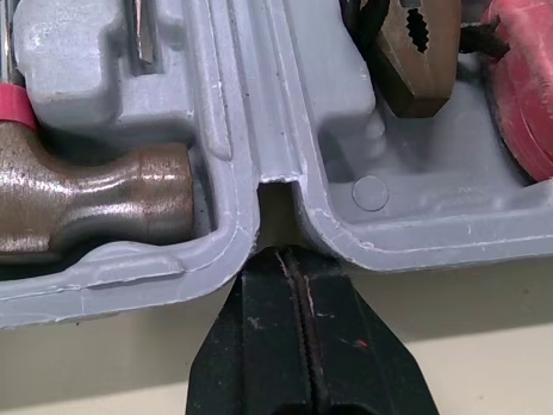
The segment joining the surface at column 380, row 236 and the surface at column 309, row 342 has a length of 2.5 cm.
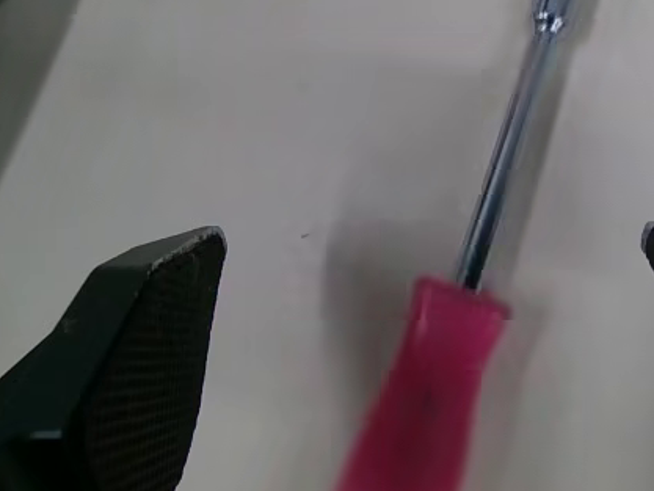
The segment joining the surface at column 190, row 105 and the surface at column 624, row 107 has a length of 8.7 cm.
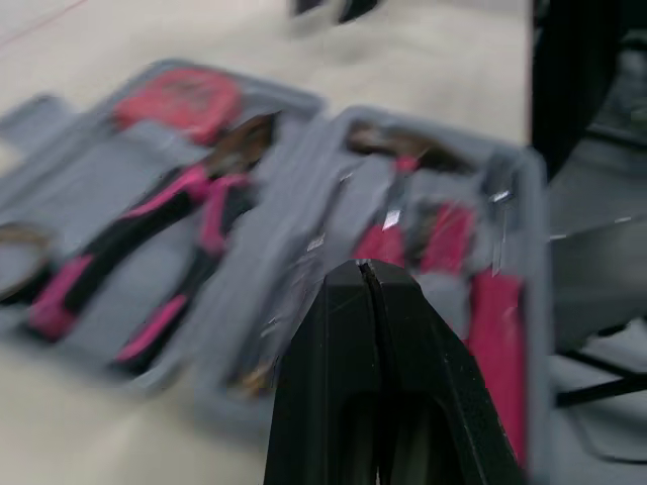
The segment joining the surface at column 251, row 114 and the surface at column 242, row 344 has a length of 14.2 cm.
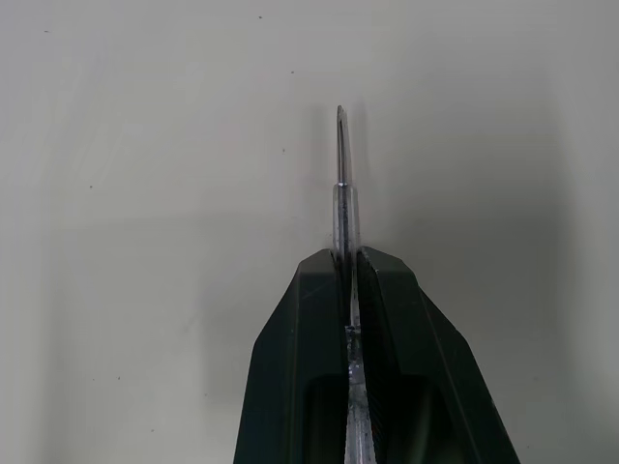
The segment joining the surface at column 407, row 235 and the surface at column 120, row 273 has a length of 7.7 cm.
